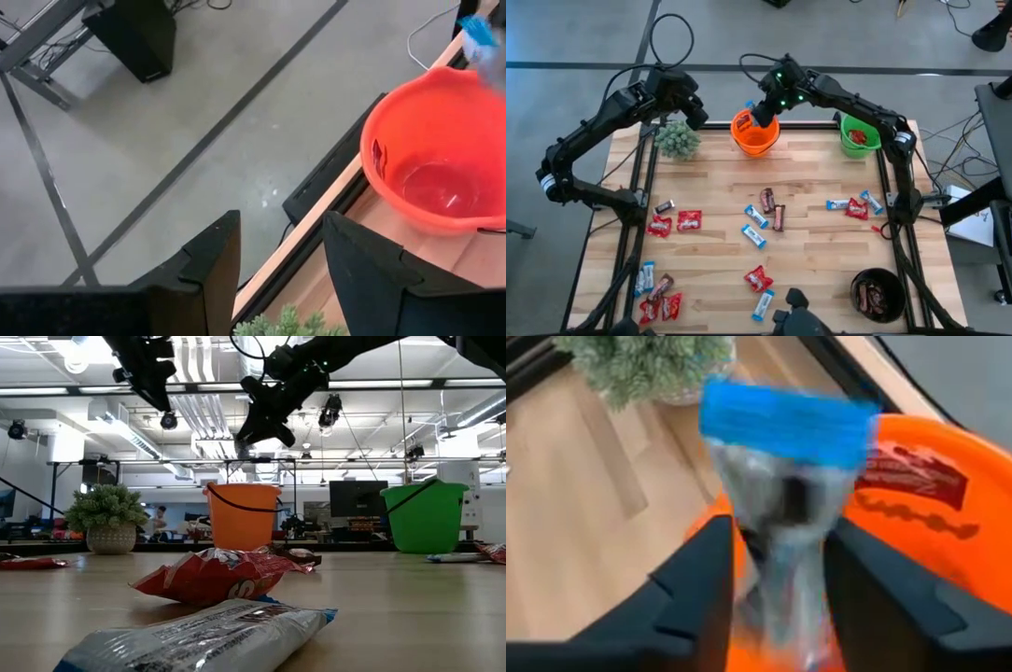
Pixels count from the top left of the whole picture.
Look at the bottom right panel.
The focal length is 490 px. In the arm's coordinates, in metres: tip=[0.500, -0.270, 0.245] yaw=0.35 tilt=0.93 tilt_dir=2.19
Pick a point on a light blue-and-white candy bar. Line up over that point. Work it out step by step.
Light blue-and-white candy bar: pixel (781, 519)
Going straight down, the gripper lands at: (790, 542)
Gap right in the image: about 0.001 m
Gap up in the image: about 0.001 m
Image right, in the arm's axes = (cos(yaw), sin(yaw)) = (cos(0.35), sin(0.35)) = (0.939, 0.343)
Image up, in the arm's axes = (-sin(yaw), cos(yaw)) = (-0.343, 0.939)
Move = gap right * image right + gap up * image up = 0.001 * (0.939, 0.343) + 0.001 * (-0.343, 0.939) = (0.001, 0.001) m
New position = tip + move = (0.500, -0.270) + (0.001, 0.001) = (0.501, -0.269) m
Length of the move = sqrt(0.001^2 + 0.001^2) = 0.001 m
Lined up to begin with (within 0.02 m)? 0.001 < 0.02, so yes
